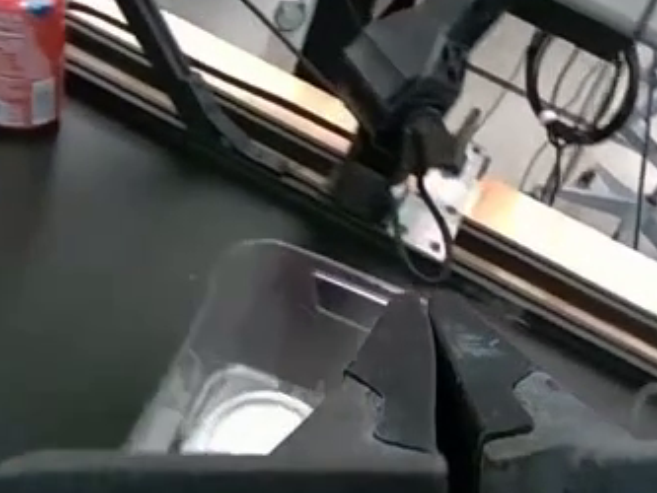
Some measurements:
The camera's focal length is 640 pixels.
Nearer to camera: the spot at (336, 208), or the spot at (93, 310)? Reply in plain English.
Looking at the spot at (336, 208) and the spot at (93, 310), the camera sits closer to the spot at (93, 310).
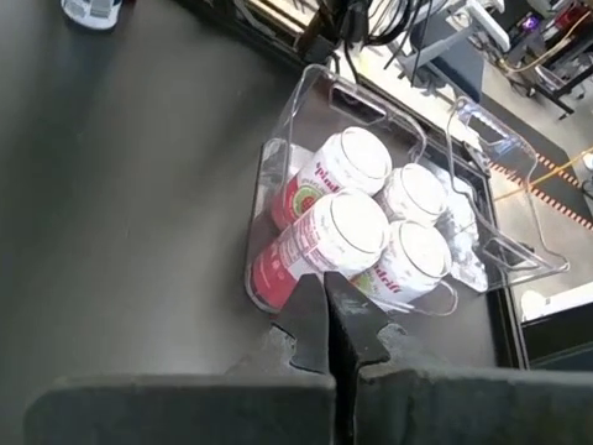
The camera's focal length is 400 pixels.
Nearer to camera: the spot at (119, 140), or the spot at (508, 90)? Reply in plain English.
Looking at the spot at (119, 140) and the spot at (508, 90), the camera sits closer to the spot at (119, 140).
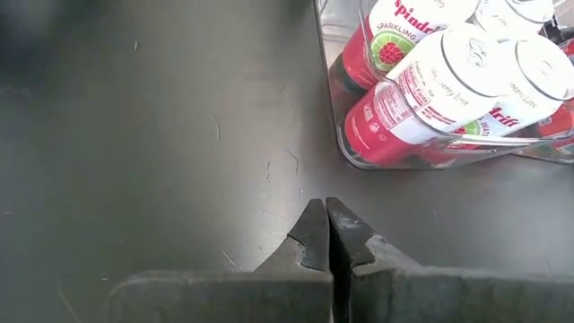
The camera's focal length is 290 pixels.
Nearer to camera: the spot at (226, 20), or the spot at (155, 137)? Reply in plain English.
Looking at the spot at (226, 20) and the spot at (155, 137), the camera sits closer to the spot at (155, 137).
